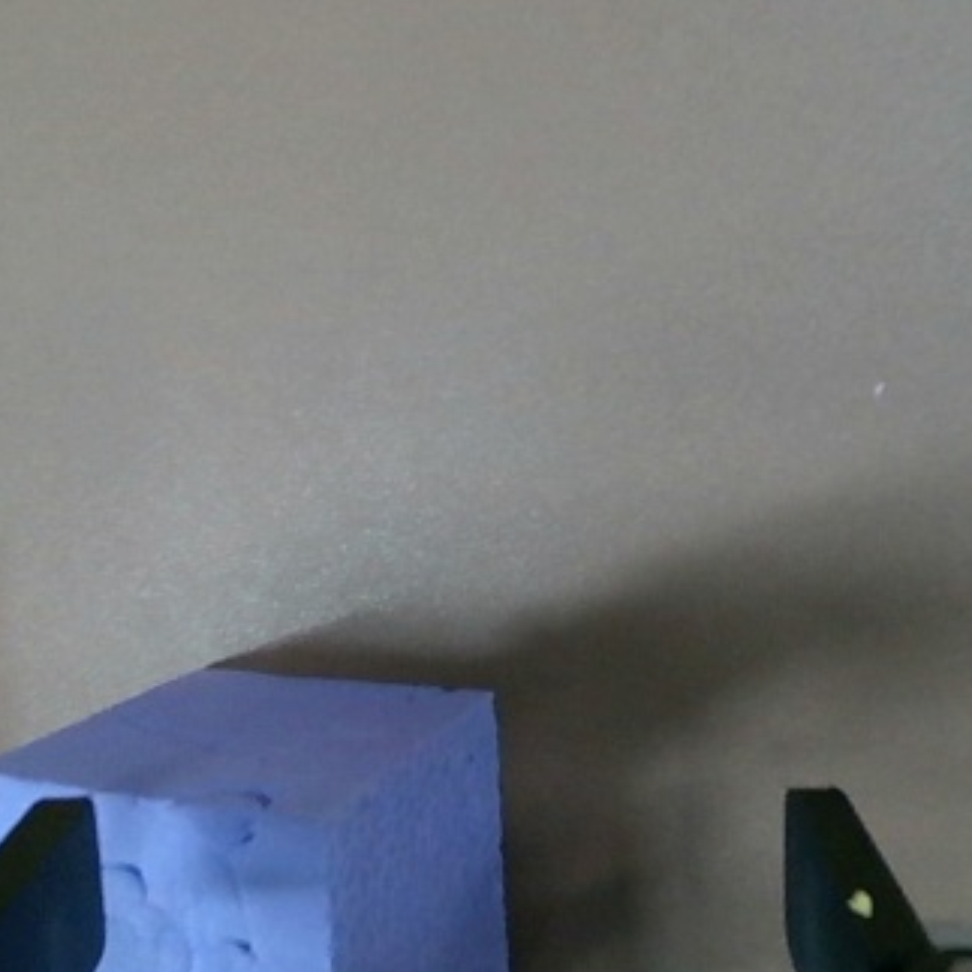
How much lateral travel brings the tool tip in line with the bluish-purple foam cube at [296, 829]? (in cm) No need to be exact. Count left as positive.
2
